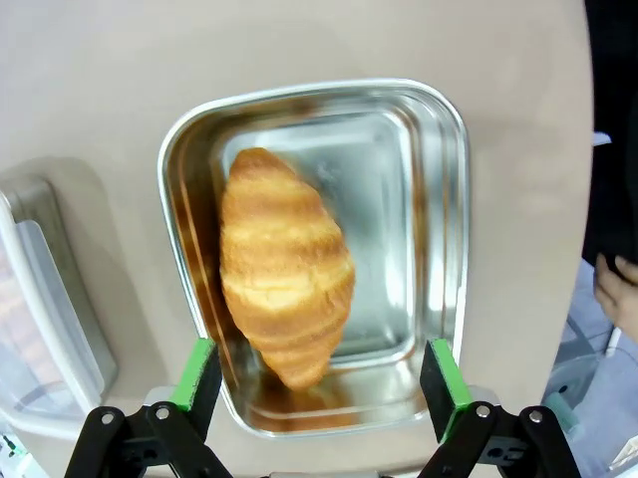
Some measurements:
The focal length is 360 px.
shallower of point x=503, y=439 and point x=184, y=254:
point x=503, y=439
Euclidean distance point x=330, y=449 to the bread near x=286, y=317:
17.9 centimetres
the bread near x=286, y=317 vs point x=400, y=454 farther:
point x=400, y=454
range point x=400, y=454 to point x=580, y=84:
32.6 centimetres
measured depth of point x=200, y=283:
16.5 centimetres
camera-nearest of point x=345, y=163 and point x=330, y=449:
point x=345, y=163
